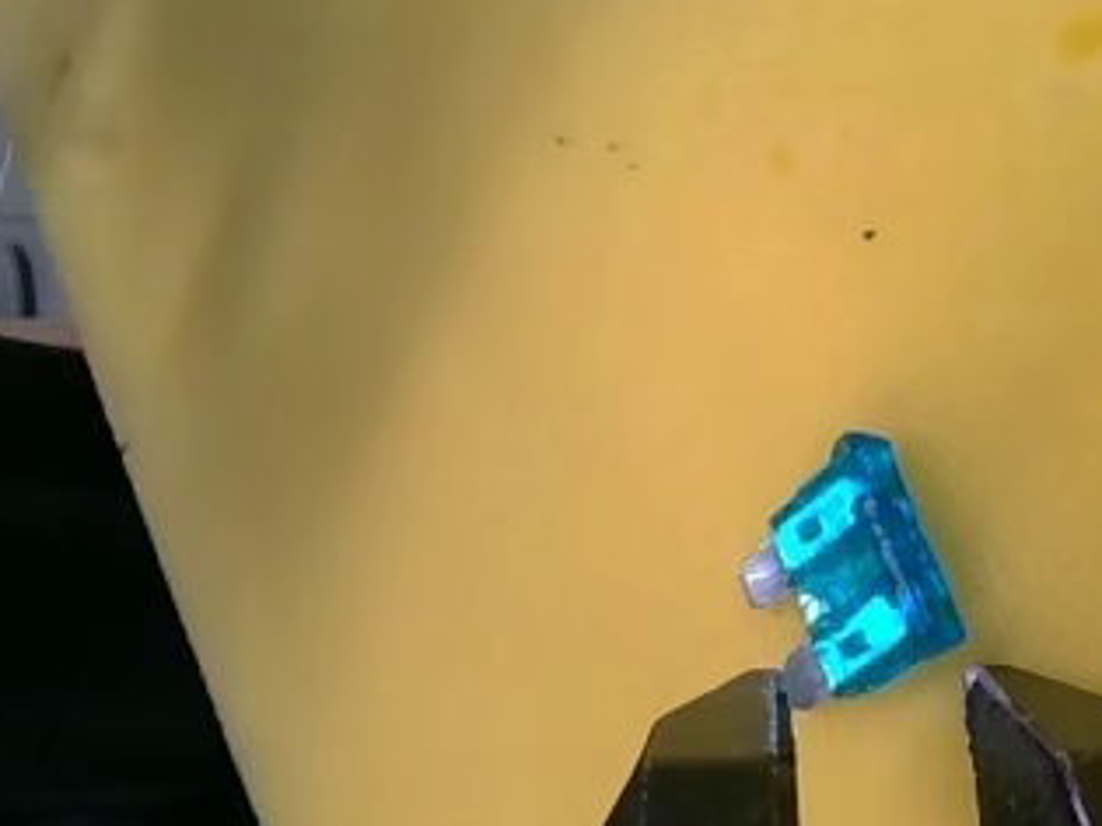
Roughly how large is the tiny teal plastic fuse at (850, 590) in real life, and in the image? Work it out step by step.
Actual size ~ 1.9 cm
Endpoints: (805, 482), (889, 682)
Apparent size = sqrt((889 - 805)**2 + (682 - 482)**2) = 217 px
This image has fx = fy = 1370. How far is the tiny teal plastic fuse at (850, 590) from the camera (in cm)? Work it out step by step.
Distance = focal length * actual size / apparent size = 1370 * 1.9 / 217 = 12.0 cm
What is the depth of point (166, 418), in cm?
25.2
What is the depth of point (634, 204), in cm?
14.5
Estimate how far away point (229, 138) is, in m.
0.228
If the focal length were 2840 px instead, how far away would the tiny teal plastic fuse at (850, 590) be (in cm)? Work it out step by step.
Distance = focal length * actual size / apparent size = 2840 * 1.9 / 217 = 24.9 cm
